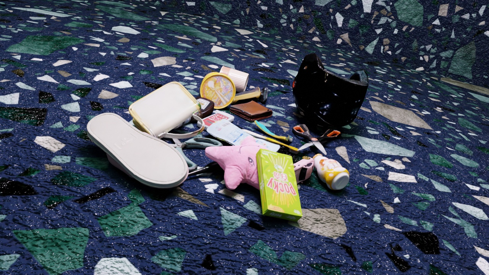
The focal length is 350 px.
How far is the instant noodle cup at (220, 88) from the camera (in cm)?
120.4
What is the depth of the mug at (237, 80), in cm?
138.2
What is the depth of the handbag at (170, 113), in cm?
92.7
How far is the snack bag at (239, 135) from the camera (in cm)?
97.3
